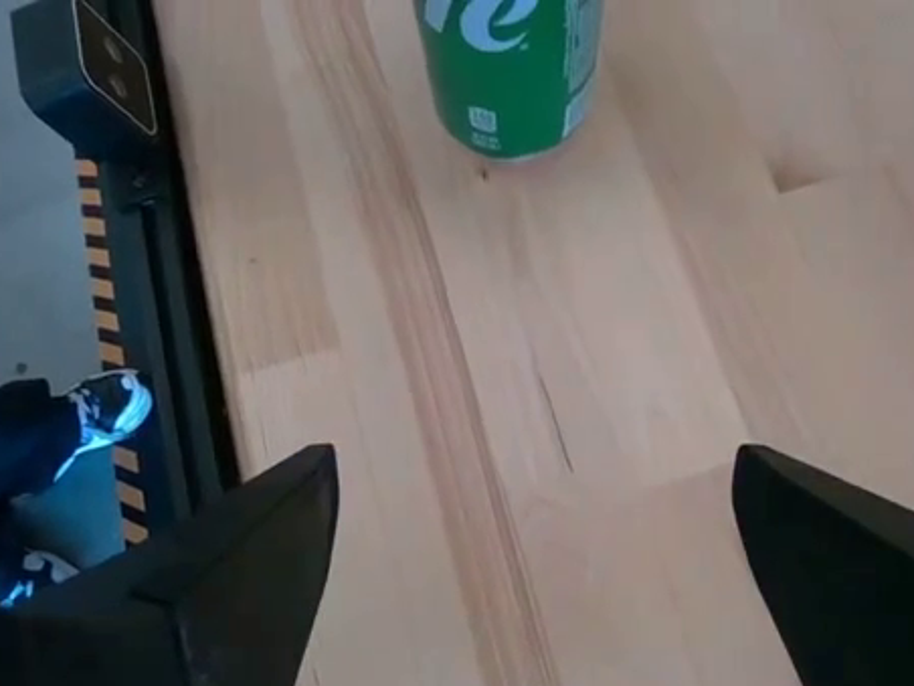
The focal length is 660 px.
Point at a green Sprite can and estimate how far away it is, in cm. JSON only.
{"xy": [512, 49], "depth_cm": 21.4}
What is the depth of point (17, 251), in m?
1.195
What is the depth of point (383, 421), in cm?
26.0
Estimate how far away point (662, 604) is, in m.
0.235
